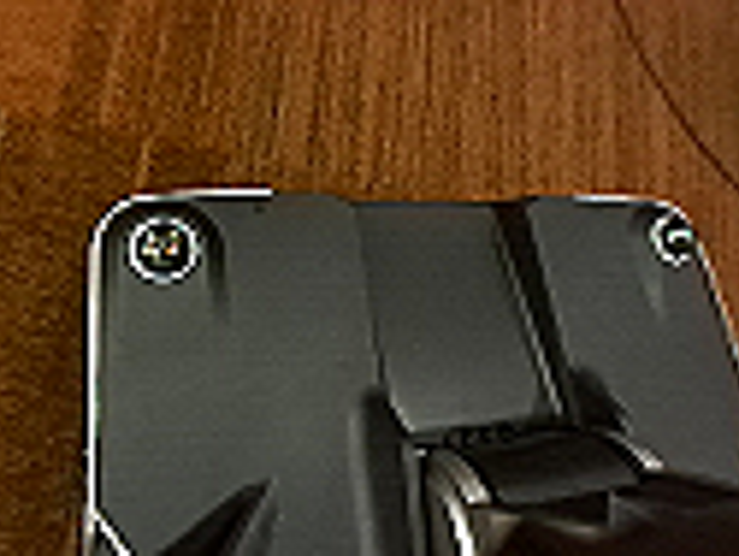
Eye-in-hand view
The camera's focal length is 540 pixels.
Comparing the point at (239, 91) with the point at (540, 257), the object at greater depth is the point at (239, 91).
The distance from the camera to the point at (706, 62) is 108.9 centimetres.
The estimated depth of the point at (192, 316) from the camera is 43.1 centimetres.
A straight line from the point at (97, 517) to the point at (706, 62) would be 127.3 centimetres long.
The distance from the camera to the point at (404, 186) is 83.6 centimetres.
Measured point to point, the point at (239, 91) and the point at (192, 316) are 48.1 centimetres apart.
